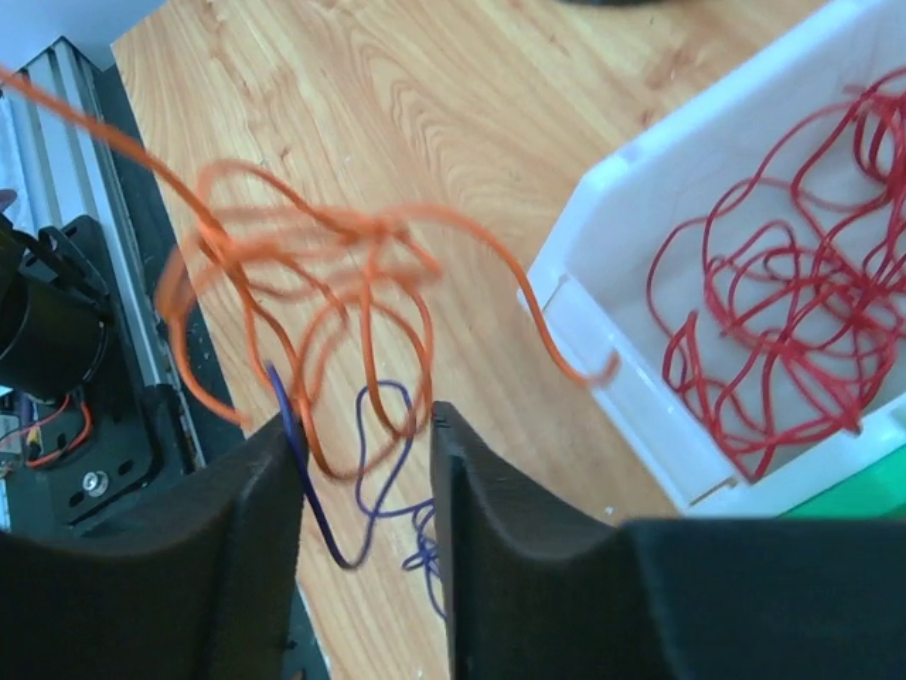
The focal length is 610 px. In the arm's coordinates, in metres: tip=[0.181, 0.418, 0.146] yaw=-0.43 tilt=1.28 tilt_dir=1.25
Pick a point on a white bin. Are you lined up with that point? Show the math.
White bin: at (637, 213)
Where the gripper would land if lowered vertically: (486, 493)
Error right in the image ≈ 0.075 m
Error up in the image ≈ 0.093 m
Image right, in the arm's axes = (cos(yaw), sin(yaw)) = (cos(-0.43), sin(-0.43)) = (0.909, -0.417)
Image up, in the arm's axes = (-sin(yaw), cos(yaw)) = (0.417, 0.909)
Move = error right × image right + error up × image up = 0.075 × (0.909, -0.417) + 0.093 × (0.417, 0.909) = (0.107, 0.053) m
Target = tip + move = (0.181, 0.418) + (0.107, 0.053) = (0.288, 0.471) m
Length of the move = √(0.107² + 0.053²) = 0.119 m
Lined up (within 0.02 m)? 0.119 ≥ 0.02, so no
